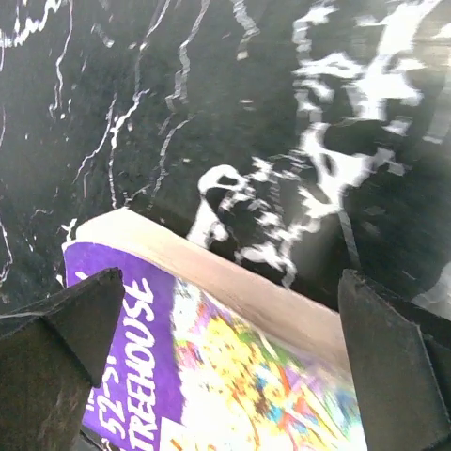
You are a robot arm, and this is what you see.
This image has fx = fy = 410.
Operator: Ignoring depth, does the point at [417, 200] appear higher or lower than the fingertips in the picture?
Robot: higher
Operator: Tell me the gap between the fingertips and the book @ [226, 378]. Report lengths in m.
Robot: 0.057 m
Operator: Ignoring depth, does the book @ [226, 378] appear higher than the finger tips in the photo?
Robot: no
